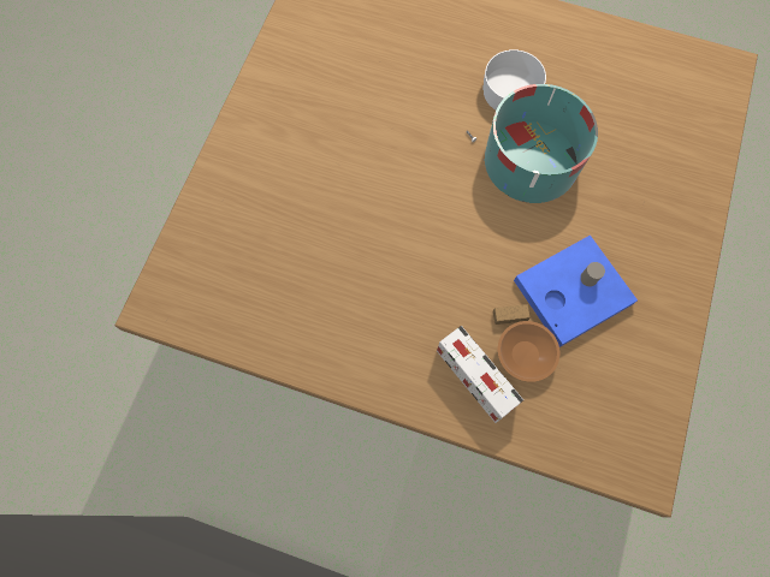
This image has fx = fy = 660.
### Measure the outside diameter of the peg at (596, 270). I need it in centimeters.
2.7

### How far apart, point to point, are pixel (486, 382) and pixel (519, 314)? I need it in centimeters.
13.4

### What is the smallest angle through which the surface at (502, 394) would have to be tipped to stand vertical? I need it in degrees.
90

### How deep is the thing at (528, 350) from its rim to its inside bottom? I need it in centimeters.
2.3

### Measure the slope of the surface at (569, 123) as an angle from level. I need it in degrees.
89

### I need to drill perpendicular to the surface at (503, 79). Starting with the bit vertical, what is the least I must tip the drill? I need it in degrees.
0

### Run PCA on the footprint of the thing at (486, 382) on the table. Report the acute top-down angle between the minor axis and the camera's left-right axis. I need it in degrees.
39

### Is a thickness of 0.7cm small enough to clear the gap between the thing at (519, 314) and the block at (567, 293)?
Yep.

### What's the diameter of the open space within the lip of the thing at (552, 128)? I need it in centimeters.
15.5

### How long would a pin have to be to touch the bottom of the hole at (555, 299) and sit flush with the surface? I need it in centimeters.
1.1

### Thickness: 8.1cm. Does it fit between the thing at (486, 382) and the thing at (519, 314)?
Nope.

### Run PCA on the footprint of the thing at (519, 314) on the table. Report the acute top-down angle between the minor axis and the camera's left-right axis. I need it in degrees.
82

